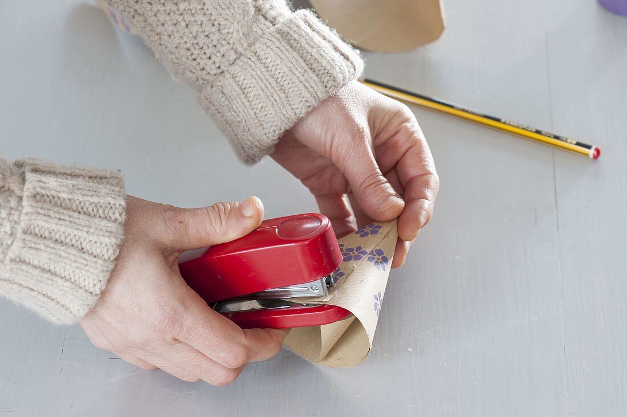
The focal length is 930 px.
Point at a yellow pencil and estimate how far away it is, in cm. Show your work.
Pixel: (486, 119)
Edges: (359, 80), (599, 154)
Apparent size = √((599 − 359)² + (154 − 80)²) = 251 px
Actual size ≈ 16.1 cm
Distance from the camera = focal length × actual size / apparent size = 930 × 16.1 / 251 = 59.7 cm
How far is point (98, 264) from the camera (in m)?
0.43
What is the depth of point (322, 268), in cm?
44.1
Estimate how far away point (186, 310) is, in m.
0.45
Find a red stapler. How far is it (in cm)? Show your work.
Pixel: (270, 273)
Edges: (190, 286), (340, 261)
Apparent size = √((340 − 190)² + (286 − 261)²) = 152 px
Actual size ≈ 7.5 cm
Distance from the camera = focal length × actual size / apparent size = 930 × 7.5 / 152 = 45.9 cm
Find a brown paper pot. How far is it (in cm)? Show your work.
Pixel: (353, 298)
Edges: (321, 363), (387, 222)
Apparent size = √((387 − 321)² + (363 − 222)²) = 156 px
Actual size ≈ 8.0 cm
Distance from the camera = focal length × actual size / apparent size = 930 × 8.0 / 156 = 47.7 cm
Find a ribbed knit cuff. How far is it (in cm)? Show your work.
Pixel: (278, 82)
Edges: (222, 130), (337, 35)
Apparent size = √((337 − 222)² + (130 − 35)²) = 149 px
Actual size ≈ 8.1 cm
Distance from the camera = focal length × actual size / apparent size = 930 × 8.1 / 149 = 50.6 cm
